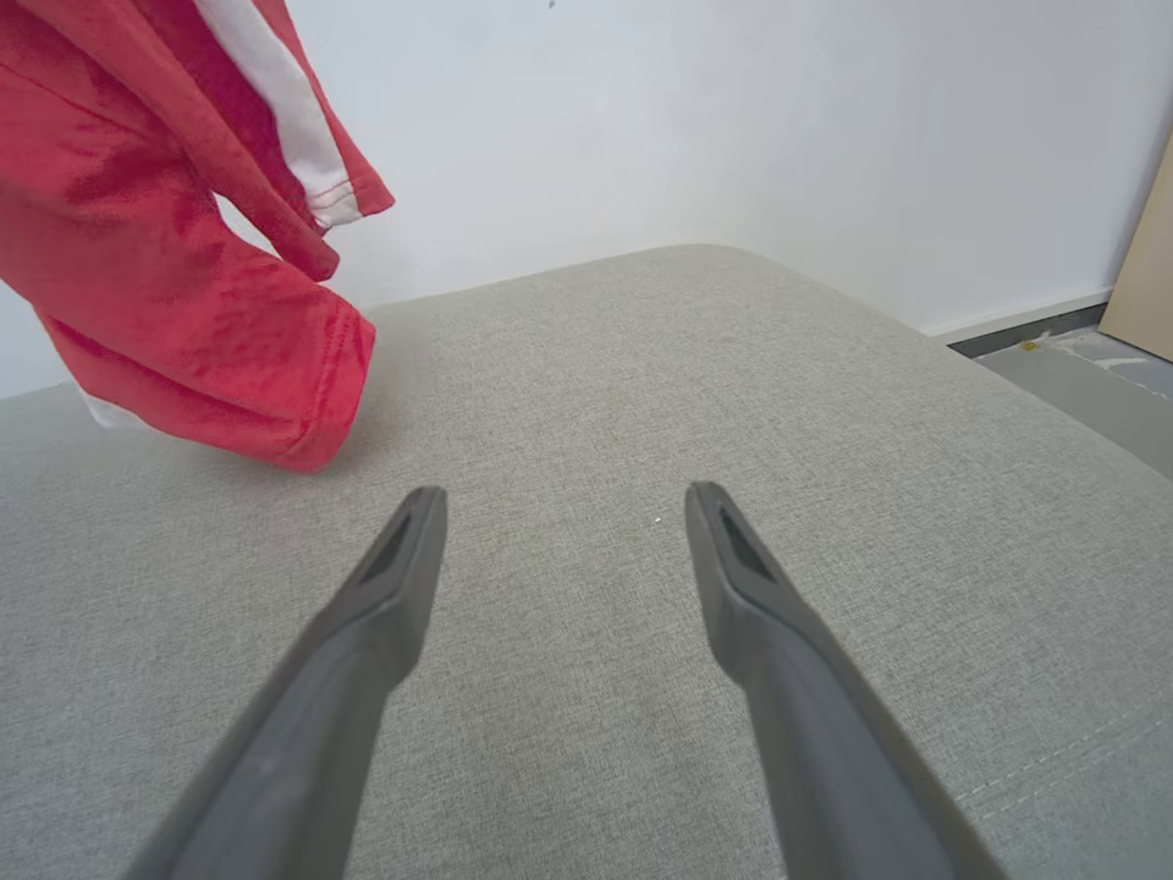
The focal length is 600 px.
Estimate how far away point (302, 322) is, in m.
0.253
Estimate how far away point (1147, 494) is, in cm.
26.7
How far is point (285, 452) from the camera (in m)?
0.264
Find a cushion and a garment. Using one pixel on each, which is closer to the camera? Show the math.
Cushion: pixel (73, 572), depth ~ 25.8 cm
Garment: pixel (73, 114), depth ~ 18.8 cm
Depths: 18.8 < 25.8
Closer: garment
